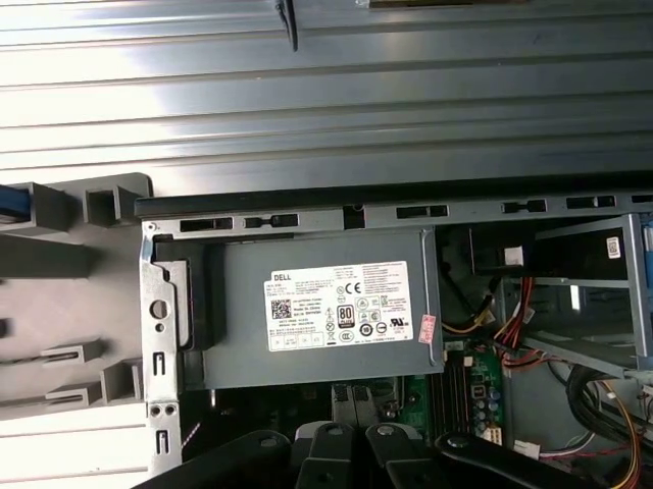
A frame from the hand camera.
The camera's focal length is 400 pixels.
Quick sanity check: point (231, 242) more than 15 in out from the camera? nope
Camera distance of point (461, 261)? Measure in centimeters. 36.8 cm
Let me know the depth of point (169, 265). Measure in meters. 0.201 m
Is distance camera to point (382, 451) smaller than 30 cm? yep
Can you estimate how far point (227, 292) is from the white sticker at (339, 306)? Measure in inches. 2.4 in
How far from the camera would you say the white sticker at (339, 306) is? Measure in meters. 0.215 m
